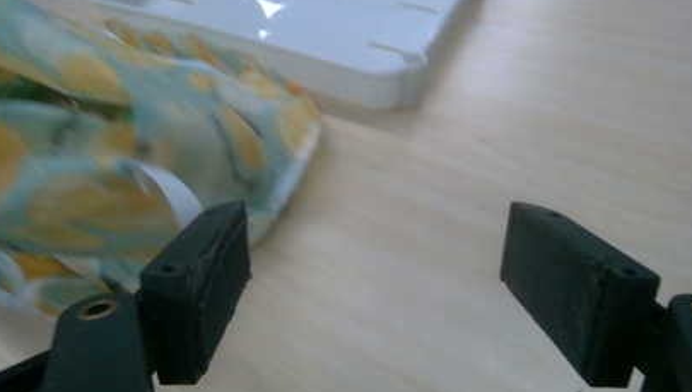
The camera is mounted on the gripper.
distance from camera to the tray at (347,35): 335 mm
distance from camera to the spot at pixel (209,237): 77 mm
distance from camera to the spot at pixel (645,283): 65 mm
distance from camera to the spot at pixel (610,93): 266 mm
